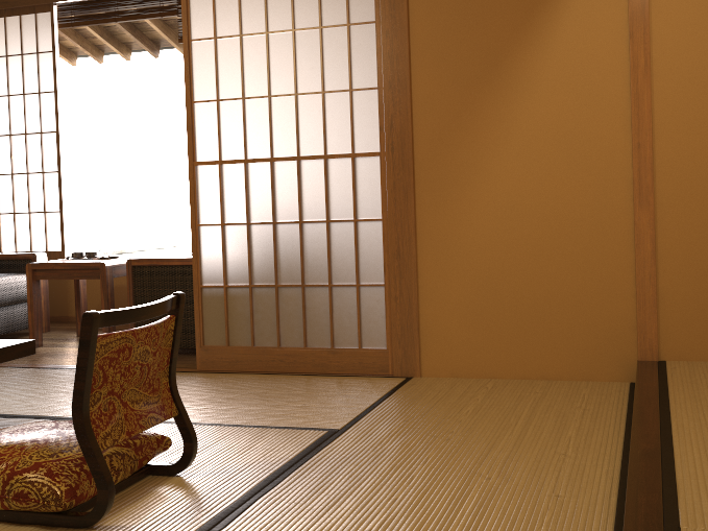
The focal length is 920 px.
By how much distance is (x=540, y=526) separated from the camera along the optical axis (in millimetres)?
2244

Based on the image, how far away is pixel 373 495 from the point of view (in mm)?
2525

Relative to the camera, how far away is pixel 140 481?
2.72m

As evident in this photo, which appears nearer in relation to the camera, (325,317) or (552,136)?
(552,136)

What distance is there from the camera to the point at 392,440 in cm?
308

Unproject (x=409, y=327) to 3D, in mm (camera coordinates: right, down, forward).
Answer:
(245, 272, 4125)

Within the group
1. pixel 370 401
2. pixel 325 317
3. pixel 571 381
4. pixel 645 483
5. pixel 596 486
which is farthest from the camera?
pixel 325 317

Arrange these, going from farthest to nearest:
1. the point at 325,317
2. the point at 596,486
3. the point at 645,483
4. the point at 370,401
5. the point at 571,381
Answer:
the point at 325,317 → the point at 571,381 → the point at 370,401 → the point at 596,486 → the point at 645,483

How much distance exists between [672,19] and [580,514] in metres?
2.24

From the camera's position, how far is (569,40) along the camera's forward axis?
3.82m

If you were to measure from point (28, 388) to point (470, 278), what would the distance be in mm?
2049

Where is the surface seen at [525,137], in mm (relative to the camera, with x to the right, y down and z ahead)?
(726, -545, 3912)

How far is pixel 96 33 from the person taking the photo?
7773mm

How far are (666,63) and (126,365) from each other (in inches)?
98.4

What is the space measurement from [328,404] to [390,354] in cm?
62

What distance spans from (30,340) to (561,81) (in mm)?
2327

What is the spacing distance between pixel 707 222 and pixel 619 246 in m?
0.35

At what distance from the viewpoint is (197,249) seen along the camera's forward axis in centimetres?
445

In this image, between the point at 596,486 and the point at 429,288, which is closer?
the point at 596,486

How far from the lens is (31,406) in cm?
381

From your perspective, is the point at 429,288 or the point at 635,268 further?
the point at 429,288

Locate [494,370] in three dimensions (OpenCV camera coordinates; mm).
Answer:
(609, 455, 4031)

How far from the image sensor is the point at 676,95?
146 inches
